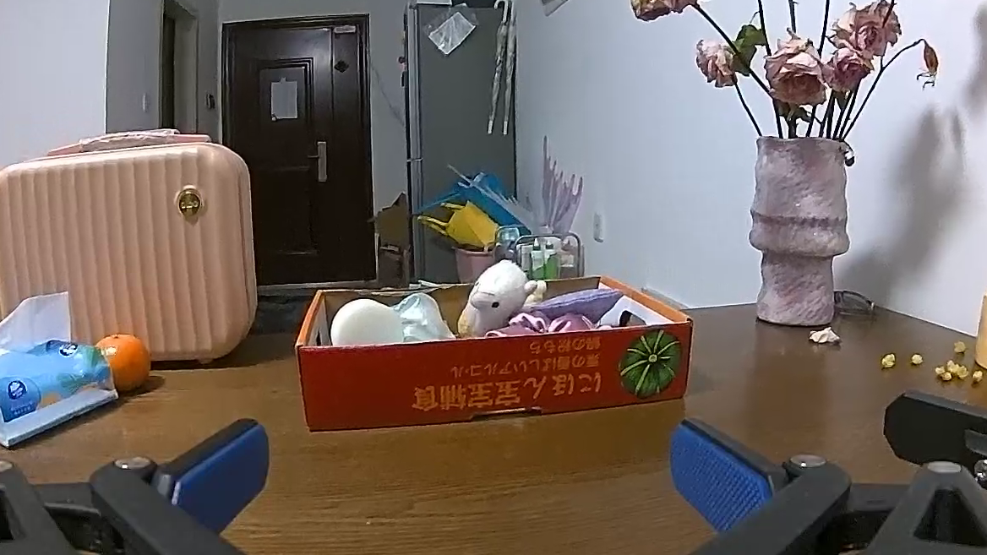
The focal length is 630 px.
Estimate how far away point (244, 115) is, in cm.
471.0
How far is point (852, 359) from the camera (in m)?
0.596
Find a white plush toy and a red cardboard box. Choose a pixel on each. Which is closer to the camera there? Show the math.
White plush toy: at (500, 294), depth ≈ 59.6 cm
Red cardboard box: at (528, 374), depth ≈ 50.2 cm
Comparison: 50.2 < 59.6
Closer to the camera: red cardboard box
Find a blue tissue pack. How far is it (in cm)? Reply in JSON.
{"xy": [21, 393], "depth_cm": 42.0}
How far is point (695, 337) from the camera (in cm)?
71.4
